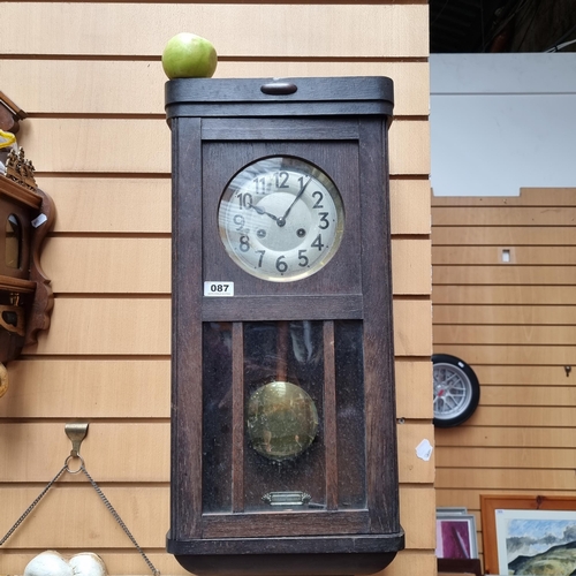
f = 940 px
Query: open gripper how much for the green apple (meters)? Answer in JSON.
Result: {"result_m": 0.08}
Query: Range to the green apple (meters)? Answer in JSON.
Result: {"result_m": 1.36}
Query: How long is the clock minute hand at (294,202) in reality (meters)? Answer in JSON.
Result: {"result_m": 0.08}
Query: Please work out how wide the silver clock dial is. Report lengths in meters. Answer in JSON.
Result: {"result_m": 0.18}
